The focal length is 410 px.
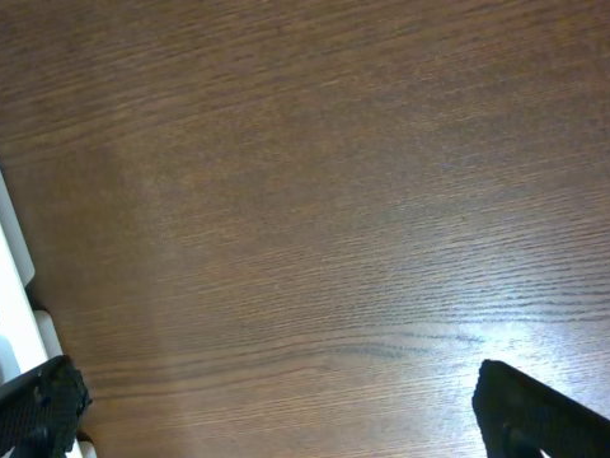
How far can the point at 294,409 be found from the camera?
276 millimetres

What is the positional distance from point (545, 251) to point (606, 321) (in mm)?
60

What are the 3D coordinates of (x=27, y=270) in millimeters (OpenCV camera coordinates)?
(-172, 26, 243)

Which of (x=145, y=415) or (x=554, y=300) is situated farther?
(x=145, y=415)

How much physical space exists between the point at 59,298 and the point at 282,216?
15.6 cm

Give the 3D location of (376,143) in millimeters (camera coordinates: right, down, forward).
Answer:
(39, -47, 229)

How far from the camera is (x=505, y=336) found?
0.260m

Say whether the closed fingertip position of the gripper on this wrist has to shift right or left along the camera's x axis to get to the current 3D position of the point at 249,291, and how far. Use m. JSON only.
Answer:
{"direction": "left", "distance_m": 0.027}

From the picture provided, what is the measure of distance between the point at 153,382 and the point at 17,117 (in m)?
0.186

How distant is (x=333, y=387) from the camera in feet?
0.888

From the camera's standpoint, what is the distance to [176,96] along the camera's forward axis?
22.2 centimetres

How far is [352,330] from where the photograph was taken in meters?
0.260

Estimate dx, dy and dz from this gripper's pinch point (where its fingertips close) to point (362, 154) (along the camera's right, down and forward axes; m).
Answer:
(0.038, -0.076, 0.136)

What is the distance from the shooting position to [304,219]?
0.789 feet

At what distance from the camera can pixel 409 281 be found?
251 mm

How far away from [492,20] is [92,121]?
8.66 inches

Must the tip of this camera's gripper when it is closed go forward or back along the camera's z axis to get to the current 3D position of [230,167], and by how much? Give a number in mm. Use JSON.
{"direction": "forward", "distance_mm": 138}

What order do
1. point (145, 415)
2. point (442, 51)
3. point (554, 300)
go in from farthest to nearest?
point (145, 415) → point (554, 300) → point (442, 51)

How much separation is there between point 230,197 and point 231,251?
1.29 inches

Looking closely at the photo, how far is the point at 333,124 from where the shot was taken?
0.226 m

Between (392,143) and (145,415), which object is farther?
(145,415)

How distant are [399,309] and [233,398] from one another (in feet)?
0.411

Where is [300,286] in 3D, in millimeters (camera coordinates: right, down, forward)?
(-3, 35, 252)

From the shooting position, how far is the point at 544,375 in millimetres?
267

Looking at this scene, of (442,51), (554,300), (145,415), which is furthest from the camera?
(145,415)

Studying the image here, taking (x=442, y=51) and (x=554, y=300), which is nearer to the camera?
(x=442, y=51)

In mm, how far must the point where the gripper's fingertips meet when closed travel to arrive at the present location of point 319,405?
198
